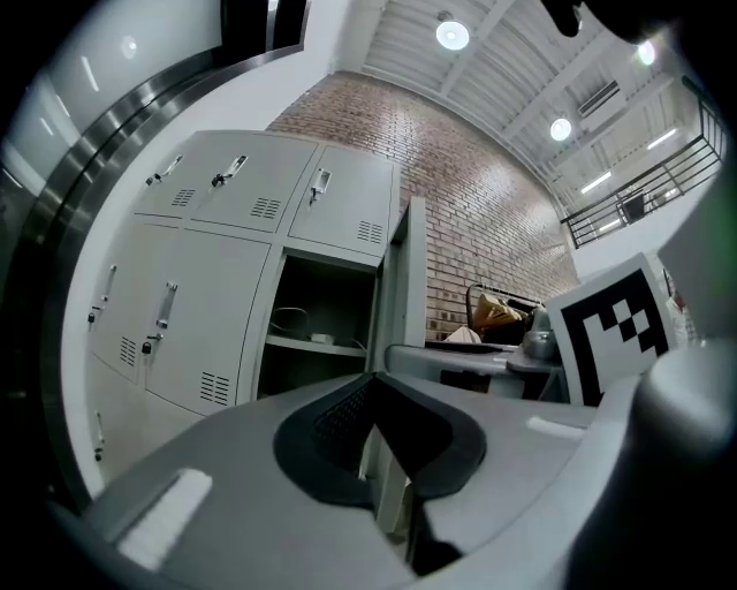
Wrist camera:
Q1. How far does the camera sit from the spot at x=501, y=188, in cm? No need to be exact.
A1. Roughly 175 centimeters.

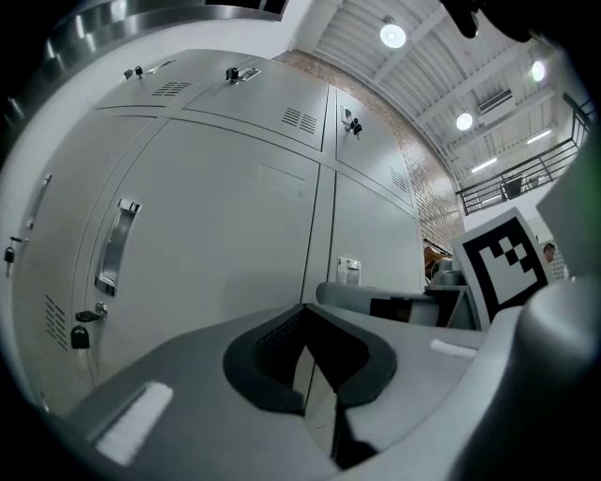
Q2. How far does the camera sit from the spot at x=390, y=184, in cm? No need to be exact.
A2. Roughly 29 centimeters.

